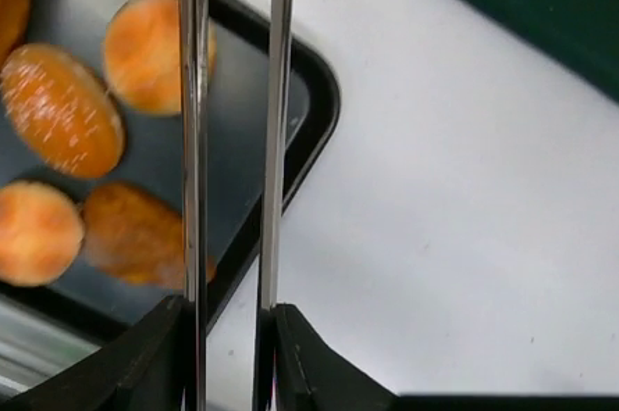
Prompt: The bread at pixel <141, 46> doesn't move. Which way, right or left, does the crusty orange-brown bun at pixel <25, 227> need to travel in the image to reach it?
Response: Right

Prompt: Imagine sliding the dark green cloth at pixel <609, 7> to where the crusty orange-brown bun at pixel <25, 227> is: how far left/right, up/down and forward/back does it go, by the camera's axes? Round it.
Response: Left 0.37 metres; down 0.14 metres; back 0.02 metres

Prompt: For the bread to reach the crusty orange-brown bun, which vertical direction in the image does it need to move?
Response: Down

